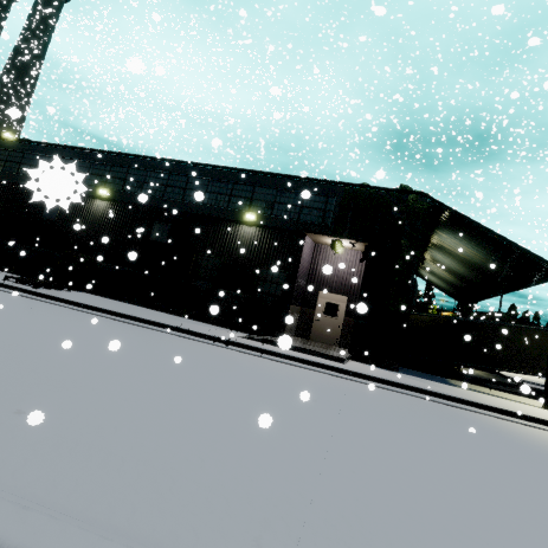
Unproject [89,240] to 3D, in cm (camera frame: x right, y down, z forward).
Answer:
(-998, -194, 2174)

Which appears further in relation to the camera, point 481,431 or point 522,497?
point 481,431

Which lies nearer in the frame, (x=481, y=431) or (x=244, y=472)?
(x=244, y=472)

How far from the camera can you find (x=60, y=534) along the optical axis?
2.82 meters

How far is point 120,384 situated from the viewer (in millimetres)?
7450

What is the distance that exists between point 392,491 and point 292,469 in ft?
4.38

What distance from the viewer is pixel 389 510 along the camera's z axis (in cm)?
464

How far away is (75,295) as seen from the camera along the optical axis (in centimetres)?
1883

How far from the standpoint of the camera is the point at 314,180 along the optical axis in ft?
59.2

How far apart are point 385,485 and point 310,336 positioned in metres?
14.2

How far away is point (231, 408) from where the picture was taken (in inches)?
289

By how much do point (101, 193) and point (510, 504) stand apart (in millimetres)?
22277

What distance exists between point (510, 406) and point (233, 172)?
15.8 m

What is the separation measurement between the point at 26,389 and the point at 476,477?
23.4 ft

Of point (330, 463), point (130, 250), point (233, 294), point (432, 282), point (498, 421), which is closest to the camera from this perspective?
point (330, 463)

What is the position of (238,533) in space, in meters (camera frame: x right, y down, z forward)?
(-0.29, 2.29, 3.71)

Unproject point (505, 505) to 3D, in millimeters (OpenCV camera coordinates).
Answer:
(3282, 3235, 5404)

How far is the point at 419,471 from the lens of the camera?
19.8 ft

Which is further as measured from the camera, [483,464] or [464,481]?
[483,464]

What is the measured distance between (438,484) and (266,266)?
530 inches

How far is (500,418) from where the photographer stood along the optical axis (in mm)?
11791

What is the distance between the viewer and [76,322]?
43.0ft

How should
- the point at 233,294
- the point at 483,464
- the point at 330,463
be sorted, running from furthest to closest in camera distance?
the point at 233,294
the point at 483,464
the point at 330,463
